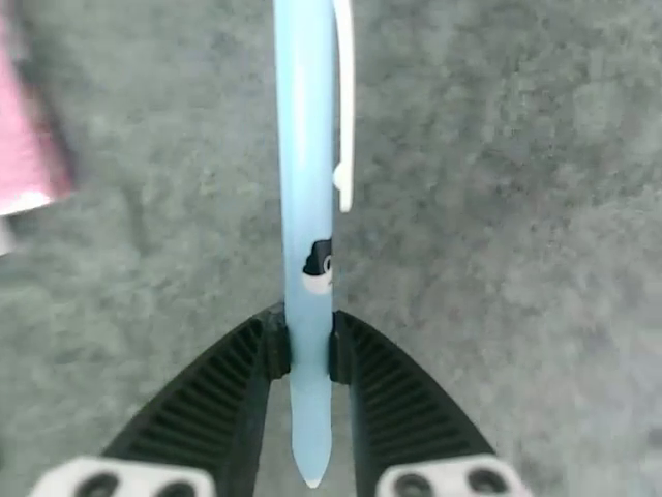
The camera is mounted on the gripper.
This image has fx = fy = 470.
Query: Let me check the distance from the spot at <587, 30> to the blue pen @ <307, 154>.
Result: I get 104 millimetres.
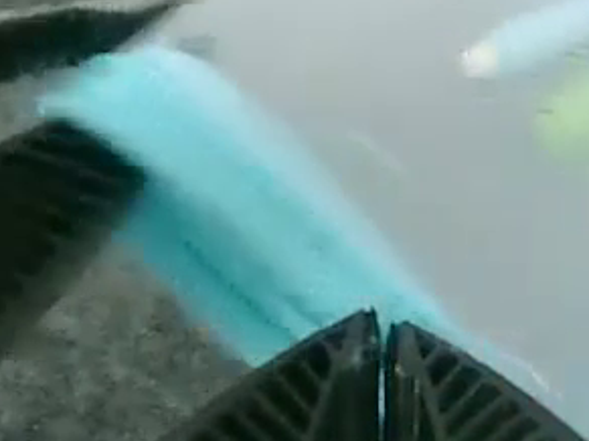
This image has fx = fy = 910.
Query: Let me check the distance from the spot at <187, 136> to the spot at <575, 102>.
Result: I get 102 millimetres.
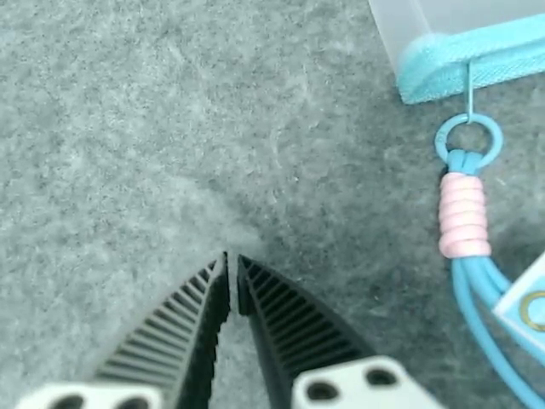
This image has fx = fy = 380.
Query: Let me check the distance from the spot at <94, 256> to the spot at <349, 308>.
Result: I get 100 millimetres.
